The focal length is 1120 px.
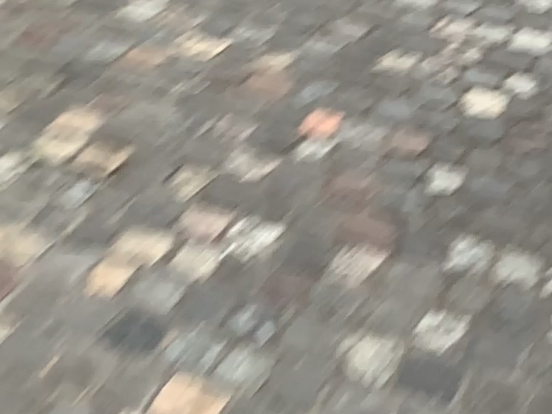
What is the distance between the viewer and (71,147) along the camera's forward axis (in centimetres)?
232

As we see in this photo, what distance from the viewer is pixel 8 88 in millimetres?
2493

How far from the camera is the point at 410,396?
1.77 meters

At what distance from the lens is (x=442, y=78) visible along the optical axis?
2.49m

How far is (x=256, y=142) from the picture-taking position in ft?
7.61

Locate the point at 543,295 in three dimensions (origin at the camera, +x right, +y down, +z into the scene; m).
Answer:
(0.46, 0.15, 1.94)

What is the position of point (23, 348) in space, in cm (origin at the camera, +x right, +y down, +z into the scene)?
(-41, 23, 188)

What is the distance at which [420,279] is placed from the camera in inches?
78.2

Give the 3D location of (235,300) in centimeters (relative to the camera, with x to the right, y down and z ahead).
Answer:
(-7, 16, 196)

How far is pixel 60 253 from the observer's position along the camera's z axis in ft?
6.78

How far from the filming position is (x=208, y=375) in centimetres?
182

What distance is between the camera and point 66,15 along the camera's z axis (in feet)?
9.05
